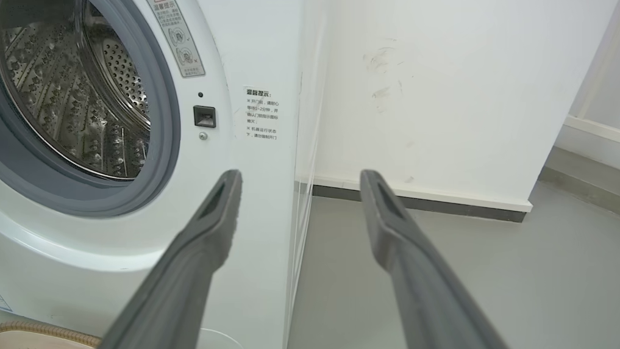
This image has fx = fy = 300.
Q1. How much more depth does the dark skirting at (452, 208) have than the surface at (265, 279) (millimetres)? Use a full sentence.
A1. Seen from the camera, the dark skirting at (452, 208) lies further off than the surface at (265, 279) by about 598 millimetres.

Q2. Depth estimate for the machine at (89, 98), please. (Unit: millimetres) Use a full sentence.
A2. The distance between the lens and the machine at (89, 98) is 652 millimetres.

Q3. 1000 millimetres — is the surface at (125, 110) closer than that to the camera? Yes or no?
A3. yes

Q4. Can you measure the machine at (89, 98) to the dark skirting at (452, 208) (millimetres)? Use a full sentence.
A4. The 3D distance between the machine at (89, 98) and the dark skirting at (452, 208) comes to 1060 millimetres.

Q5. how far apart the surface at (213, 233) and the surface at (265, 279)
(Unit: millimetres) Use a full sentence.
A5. The Euclidean distance from the surface at (213, 233) to the surface at (265, 279) measures 333 millimetres.

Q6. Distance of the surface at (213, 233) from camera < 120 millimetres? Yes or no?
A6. yes

